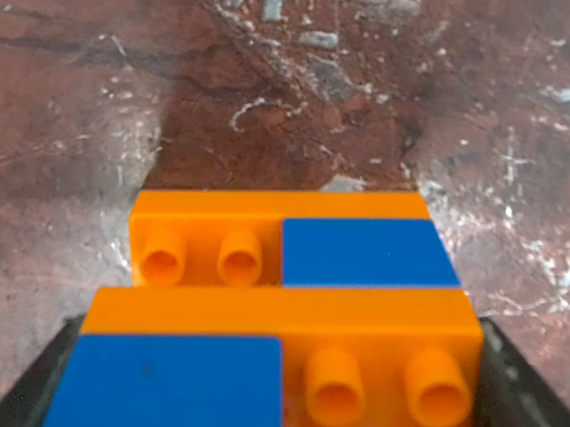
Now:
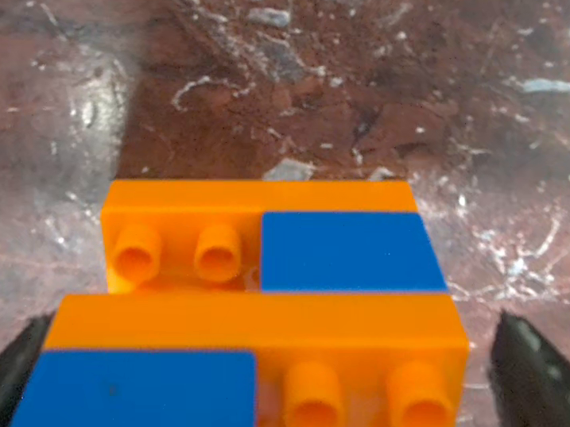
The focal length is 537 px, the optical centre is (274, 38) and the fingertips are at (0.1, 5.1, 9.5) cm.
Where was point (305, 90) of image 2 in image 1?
[354, 108]
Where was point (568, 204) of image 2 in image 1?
out of view
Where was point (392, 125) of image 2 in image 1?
[437, 139]
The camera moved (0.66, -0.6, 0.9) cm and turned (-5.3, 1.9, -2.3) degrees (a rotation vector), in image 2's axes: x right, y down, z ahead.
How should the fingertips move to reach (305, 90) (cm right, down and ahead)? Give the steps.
In image 1: (354, 108)
Lens distortion: small, but non-square pixels can throw off triangulation
Depth by eye ~ 10.8 cm
Right of the camera = (x - centre x) * depth / focal length = (305 - 274) * 10.8 / 537 = 0.6 cm
Down from the camera = (y - centre y) * depth / focal length = (90 - 38) * 10.8 / 537 = 1.0 cm
From the fingertips = (right, down, depth) - fingertips = (0.6, 1.0, 10.8) - (0.1, 5.1, 9.5) = (0.5, -4.1, 1.3) cm
Between the fingers? no
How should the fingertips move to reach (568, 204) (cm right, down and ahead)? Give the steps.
In image 1: out of view, so can't triangulate
Depth by eye ~ 11.9 cm
Right of the camera ~ 6.5 cm
Down from the camera ~ 3.4 cm
From the fingertips = (right, down, depth) - fingertips = (6.5, 3.4, 11.9) - (0.1, 5.1, 9.5) = (6.4, -1.7, 2.4) cm
Between the fingers? no
